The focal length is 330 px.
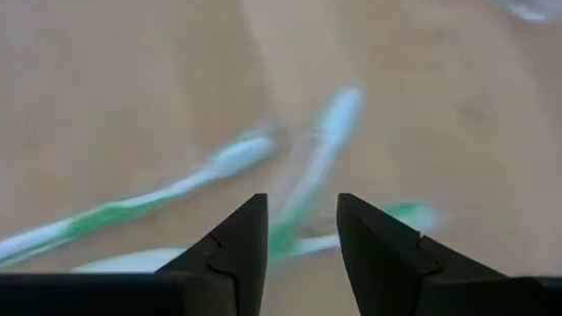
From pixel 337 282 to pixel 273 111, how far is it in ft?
0.313

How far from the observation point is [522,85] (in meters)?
0.190

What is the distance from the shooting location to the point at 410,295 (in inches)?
2.47

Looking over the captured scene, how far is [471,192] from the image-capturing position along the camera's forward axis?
0.178 m

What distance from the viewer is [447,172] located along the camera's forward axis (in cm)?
17.9

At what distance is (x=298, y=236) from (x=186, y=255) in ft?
0.368

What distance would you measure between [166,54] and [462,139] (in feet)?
0.568

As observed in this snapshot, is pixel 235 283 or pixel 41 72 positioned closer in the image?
pixel 235 283

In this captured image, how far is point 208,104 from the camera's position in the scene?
18.4 cm

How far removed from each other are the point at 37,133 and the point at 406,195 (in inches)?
8.06

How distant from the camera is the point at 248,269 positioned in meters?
0.068

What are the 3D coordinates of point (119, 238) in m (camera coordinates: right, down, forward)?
(-0.084, 0.042, 0.169)

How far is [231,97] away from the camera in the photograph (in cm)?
18.5

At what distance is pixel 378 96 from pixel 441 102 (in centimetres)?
3.5

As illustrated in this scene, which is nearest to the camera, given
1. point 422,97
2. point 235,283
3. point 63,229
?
point 235,283

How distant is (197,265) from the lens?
0.200 feet

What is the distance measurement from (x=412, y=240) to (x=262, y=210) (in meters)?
0.038

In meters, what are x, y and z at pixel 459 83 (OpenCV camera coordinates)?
(0.101, -0.042, 0.189)

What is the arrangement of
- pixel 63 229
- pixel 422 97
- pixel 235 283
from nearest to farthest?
pixel 235 283, pixel 63 229, pixel 422 97

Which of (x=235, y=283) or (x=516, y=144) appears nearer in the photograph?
(x=235, y=283)

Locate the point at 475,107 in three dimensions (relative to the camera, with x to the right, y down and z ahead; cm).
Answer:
(10.8, -2.8, 18.7)

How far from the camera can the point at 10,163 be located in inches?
6.90
